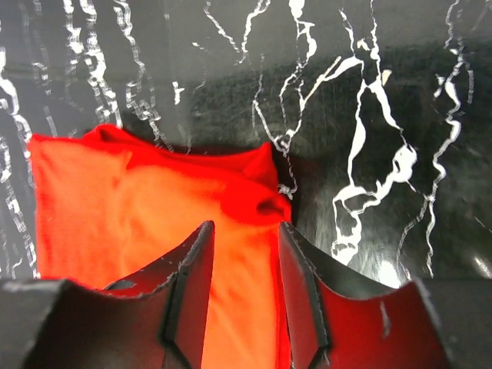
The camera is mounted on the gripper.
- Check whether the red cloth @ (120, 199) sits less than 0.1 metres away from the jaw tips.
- Nope
